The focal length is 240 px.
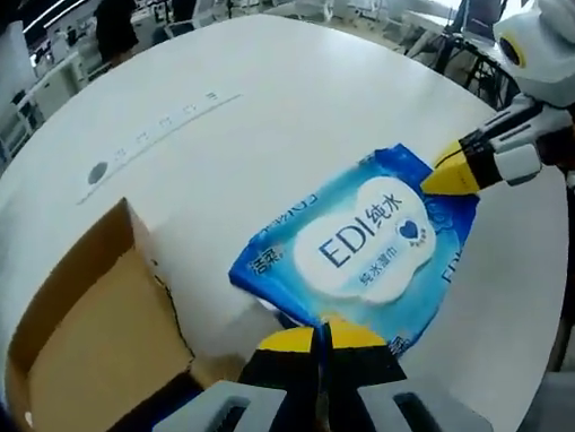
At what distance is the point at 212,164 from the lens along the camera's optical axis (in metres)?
0.26

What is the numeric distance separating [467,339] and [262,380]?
0.631 ft

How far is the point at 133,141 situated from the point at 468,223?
41.5 cm

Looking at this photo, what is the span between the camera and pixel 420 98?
0.34 m

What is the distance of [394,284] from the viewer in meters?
0.13

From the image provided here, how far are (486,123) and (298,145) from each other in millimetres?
198

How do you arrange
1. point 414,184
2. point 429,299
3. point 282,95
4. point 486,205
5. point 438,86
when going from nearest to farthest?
point 429,299 → point 414,184 → point 486,205 → point 282,95 → point 438,86

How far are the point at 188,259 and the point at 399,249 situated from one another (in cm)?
17.2

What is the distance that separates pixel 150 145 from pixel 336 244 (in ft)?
0.93

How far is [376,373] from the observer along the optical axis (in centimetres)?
6.1

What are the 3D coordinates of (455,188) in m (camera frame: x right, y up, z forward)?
(0.120, 0.021, 0.140)

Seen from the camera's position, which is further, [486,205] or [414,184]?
[486,205]

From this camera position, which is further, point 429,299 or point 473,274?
point 473,274

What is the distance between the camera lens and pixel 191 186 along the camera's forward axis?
24.0 centimetres

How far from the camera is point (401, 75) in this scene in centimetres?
38.6

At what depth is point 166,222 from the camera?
8.58 inches

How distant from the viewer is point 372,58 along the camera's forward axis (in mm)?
427

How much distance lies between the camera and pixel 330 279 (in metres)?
0.13

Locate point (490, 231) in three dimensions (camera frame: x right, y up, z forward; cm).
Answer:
(23.1, -1.8, 19.9)

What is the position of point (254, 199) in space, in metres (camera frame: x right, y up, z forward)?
(-0.032, 0.016, 0.228)

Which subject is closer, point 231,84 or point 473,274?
point 473,274

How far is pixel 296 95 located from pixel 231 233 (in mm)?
234

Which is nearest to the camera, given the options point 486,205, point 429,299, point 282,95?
point 429,299
